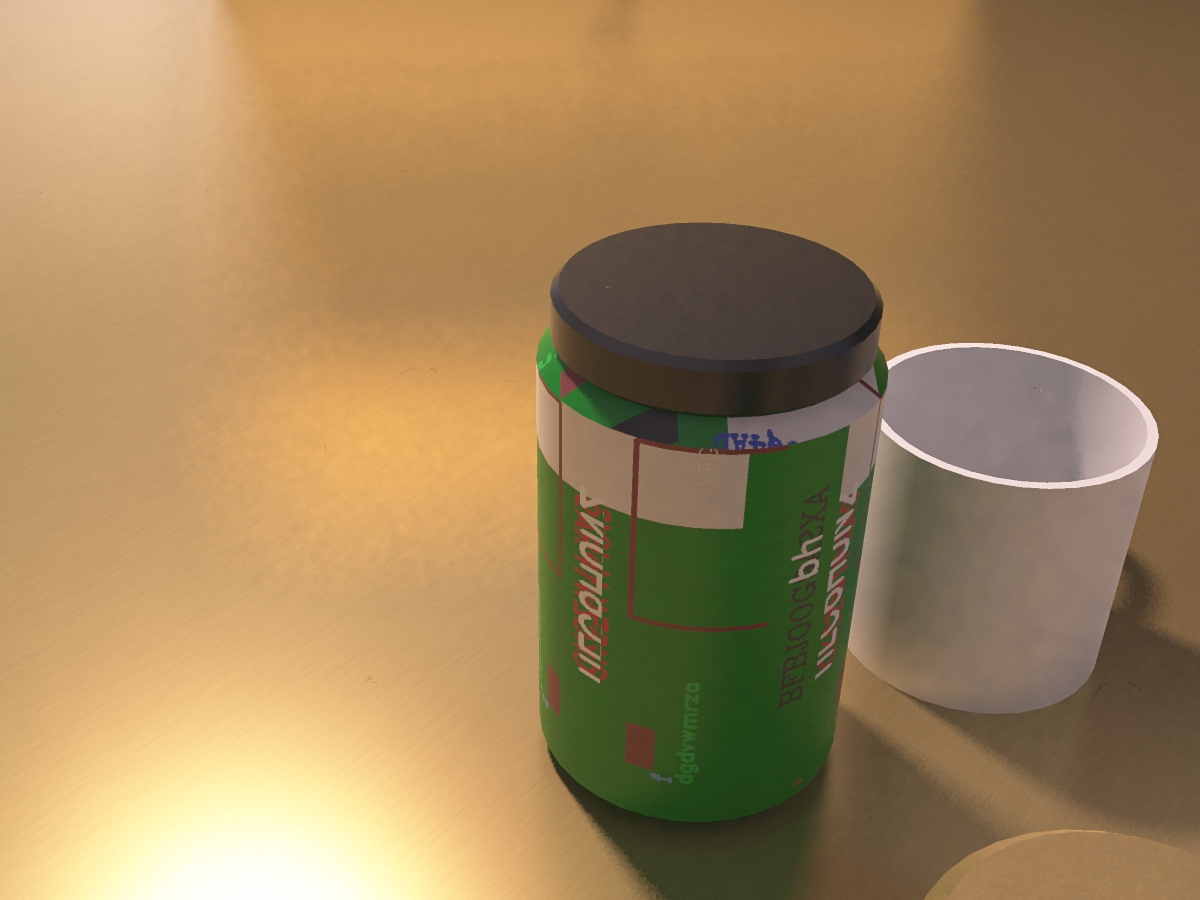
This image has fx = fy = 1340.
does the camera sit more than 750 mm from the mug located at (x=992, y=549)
No.
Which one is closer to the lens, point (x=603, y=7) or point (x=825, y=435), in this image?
Point (x=825, y=435).
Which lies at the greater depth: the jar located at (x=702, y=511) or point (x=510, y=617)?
Point (x=510, y=617).
